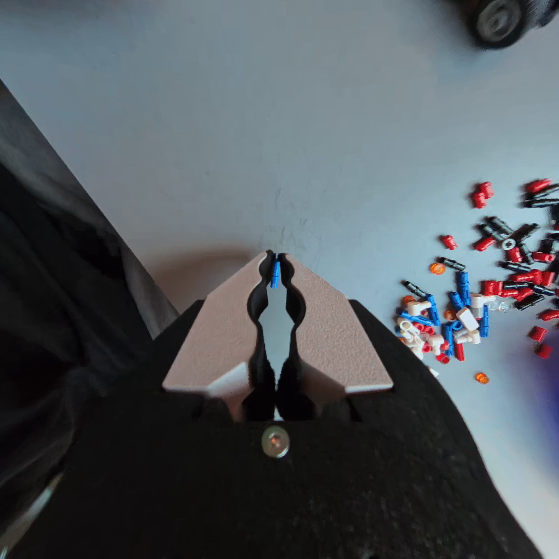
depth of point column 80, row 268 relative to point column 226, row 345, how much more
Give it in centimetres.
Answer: 18.3 cm
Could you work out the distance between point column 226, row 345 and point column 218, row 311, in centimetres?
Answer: 1.8 cm
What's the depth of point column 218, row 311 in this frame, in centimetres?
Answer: 9.0 cm
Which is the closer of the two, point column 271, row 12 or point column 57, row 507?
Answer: point column 57, row 507
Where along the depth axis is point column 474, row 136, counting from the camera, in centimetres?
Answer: 14.6 cm
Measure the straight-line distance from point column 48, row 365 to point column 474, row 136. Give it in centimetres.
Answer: 40.5 cm
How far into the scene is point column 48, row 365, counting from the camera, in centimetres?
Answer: 23.6 cm
